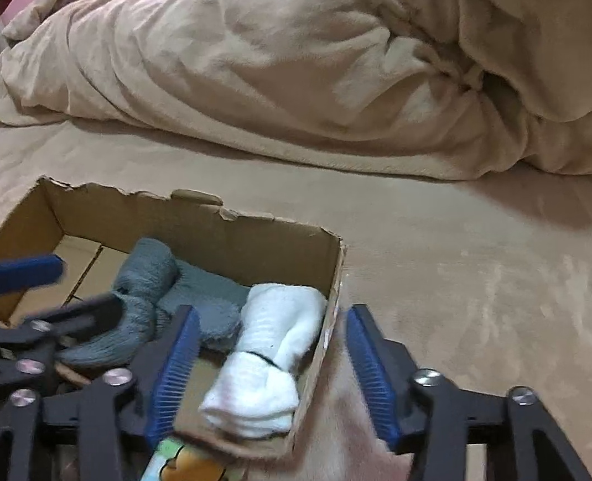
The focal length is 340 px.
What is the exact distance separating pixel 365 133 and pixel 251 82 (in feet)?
0.40

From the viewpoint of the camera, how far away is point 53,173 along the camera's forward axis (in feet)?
1.17

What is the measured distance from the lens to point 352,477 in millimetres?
159

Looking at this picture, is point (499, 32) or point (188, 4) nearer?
point (499, 32)

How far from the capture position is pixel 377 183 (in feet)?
1.06

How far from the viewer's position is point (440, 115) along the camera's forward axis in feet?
0.99

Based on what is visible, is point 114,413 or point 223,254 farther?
point 223,254

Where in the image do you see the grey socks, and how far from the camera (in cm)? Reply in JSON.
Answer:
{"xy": [167, 297], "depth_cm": 19.9}

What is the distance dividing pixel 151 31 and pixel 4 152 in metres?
0.35

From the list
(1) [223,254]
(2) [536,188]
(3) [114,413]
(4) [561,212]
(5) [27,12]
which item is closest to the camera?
(3) [114,413]

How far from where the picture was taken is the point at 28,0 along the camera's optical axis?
1.01 meters

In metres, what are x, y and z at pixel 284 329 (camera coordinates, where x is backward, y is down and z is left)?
(-0.182, 0.049, 0.006)

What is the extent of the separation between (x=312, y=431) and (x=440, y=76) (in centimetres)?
33.5

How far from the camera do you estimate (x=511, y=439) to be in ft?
0.19

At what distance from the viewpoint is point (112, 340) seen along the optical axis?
162 millimetres

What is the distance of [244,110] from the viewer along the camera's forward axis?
0.32 meters

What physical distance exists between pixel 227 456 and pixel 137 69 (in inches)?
15.77

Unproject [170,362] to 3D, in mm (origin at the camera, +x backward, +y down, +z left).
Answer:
(-86, 34, 34)
